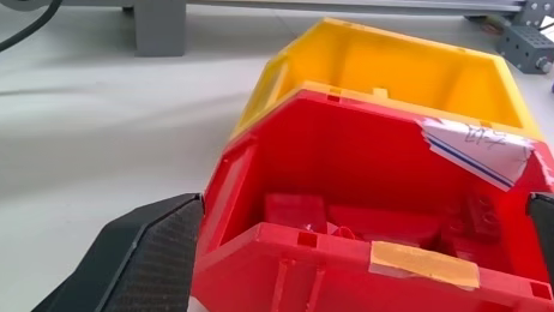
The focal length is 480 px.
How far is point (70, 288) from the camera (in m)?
0.064
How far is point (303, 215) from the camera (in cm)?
23.5
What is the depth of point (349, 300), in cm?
17.9
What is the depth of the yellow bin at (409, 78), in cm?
33.8
